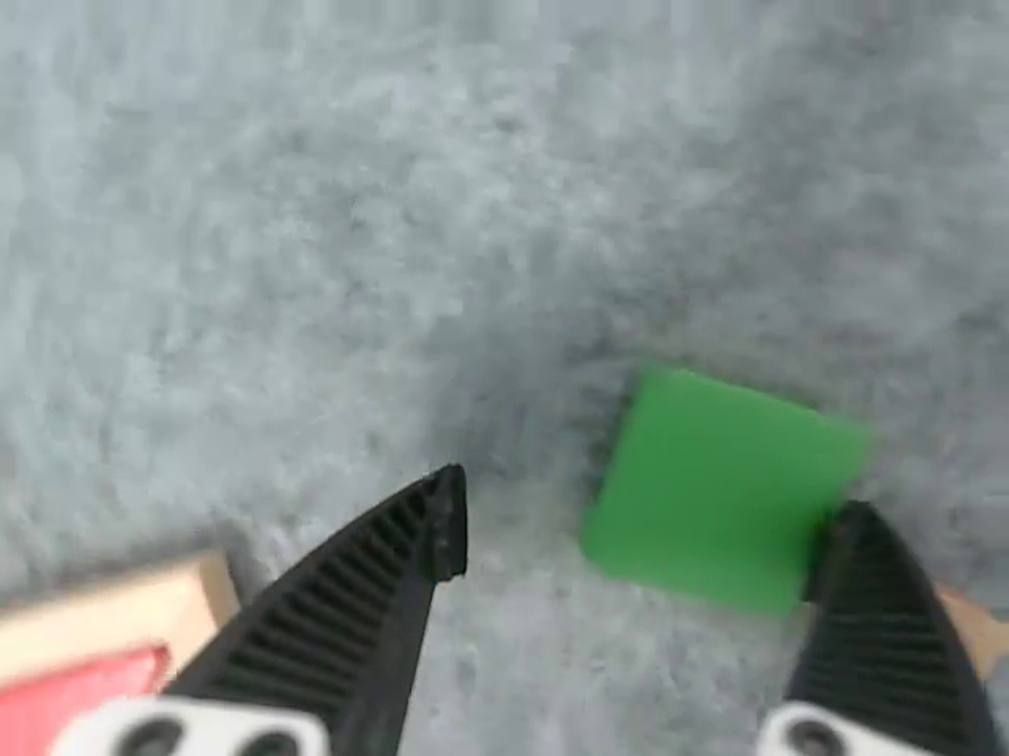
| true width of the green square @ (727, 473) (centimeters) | 3.4 |
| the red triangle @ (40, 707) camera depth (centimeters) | 12.7 |
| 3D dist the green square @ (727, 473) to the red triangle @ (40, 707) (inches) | 5.0 |
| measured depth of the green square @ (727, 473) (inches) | 4.6 |
